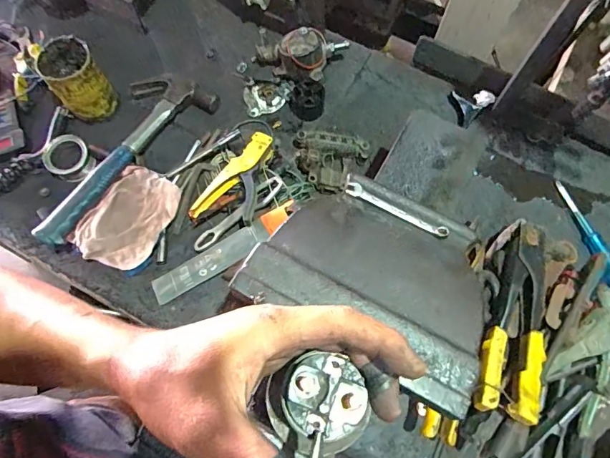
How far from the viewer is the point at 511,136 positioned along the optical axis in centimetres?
71.1

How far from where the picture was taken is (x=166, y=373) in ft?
0.75

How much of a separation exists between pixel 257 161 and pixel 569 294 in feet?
1.47

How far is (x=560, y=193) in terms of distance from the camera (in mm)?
691

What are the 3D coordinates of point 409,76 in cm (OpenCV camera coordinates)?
(17.8, -25.9, 74.1)

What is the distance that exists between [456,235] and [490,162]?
0.31 metres

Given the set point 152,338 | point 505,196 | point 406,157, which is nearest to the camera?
point 152,338

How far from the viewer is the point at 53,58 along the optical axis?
661 mm

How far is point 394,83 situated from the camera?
741mm

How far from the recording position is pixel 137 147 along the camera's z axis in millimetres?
664

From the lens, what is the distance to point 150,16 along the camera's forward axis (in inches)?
30.51

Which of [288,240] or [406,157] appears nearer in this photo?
[288,240]

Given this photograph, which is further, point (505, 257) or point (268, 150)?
point (268, 150)

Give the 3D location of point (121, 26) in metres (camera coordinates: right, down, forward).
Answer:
(-0.323, -0.358, 0.770)

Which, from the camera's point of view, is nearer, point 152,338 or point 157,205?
point 152,338

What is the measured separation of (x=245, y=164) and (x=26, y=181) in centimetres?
34.8

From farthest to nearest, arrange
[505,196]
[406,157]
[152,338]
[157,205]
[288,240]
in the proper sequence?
[505,196]
[157,205]
[406,157]
[288,240]
[152,338]

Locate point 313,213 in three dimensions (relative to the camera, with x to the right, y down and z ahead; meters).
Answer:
(0.007, -0.014, 0.391)

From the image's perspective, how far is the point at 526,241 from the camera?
21.91 inches

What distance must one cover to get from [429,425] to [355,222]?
260 mm

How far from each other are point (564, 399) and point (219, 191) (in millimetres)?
525

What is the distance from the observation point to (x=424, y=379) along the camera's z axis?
31.7 centimetres

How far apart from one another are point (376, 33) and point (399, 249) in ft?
2.58
